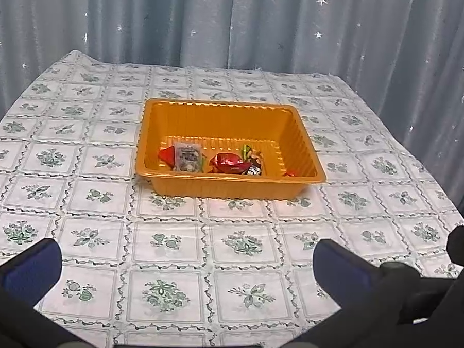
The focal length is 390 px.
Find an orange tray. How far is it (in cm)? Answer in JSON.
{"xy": [273, 131], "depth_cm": 70.2}
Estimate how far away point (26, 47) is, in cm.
100.9
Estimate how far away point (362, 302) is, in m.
0.075
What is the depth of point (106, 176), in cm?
60.3
